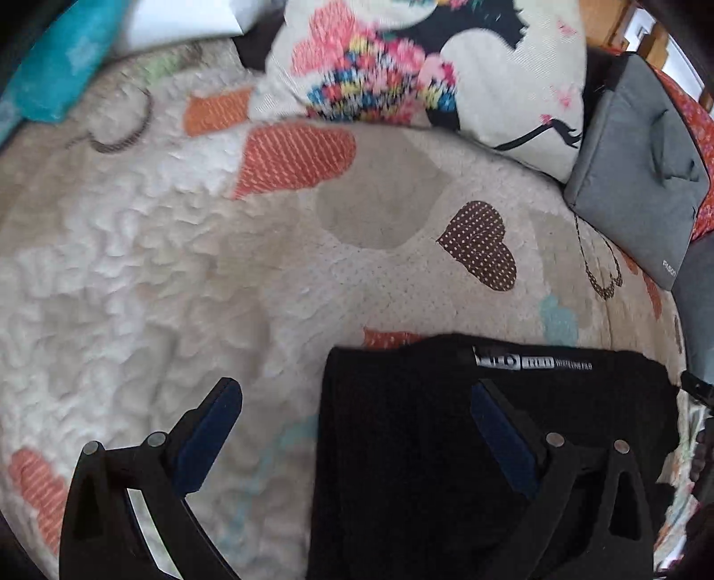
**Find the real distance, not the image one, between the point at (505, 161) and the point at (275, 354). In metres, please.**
Approximately 0.300 m.

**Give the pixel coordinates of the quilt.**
(179, 290)

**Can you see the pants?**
Yes.

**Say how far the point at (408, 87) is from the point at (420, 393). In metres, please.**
Approximately 0.231 m.

